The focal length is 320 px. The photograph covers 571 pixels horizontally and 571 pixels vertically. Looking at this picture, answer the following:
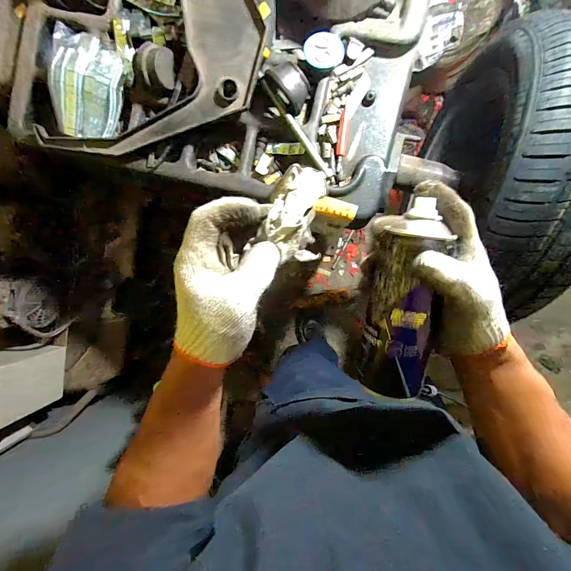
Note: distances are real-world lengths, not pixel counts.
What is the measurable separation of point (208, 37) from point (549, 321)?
1.591 m

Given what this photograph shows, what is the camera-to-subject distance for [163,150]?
51.6cm

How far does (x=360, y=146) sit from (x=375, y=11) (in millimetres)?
205

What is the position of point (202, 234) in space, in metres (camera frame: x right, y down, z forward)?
(-0.066, -0.041, 0.252)

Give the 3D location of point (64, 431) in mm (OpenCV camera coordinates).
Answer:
(-660, 437, 947)

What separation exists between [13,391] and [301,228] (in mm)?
952

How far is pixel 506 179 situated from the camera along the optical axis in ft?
1.347

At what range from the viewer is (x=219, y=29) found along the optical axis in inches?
18.44

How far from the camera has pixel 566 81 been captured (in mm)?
377

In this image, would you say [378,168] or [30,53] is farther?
[30,53]

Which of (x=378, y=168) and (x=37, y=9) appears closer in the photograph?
(x=378, y=168)

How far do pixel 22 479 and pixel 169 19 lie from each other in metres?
1.118

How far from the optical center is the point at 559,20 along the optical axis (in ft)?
1.379

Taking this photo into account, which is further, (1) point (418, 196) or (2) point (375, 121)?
(2) point (375, 121)

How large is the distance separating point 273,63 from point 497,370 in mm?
522

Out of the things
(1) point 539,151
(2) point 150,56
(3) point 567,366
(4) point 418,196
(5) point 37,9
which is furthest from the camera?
(3) point 567,366

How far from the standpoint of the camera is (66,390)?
0.942 meters

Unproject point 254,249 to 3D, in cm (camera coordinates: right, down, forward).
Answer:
(-2.6, -3.0, 26.5)

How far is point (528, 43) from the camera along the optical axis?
1.416 ft

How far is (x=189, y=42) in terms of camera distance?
46.9cm

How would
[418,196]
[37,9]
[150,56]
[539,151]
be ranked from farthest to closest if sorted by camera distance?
[37,9], [150,56], [539,151], [418,196]

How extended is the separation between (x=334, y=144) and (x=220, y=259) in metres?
0.330

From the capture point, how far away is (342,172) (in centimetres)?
50.2
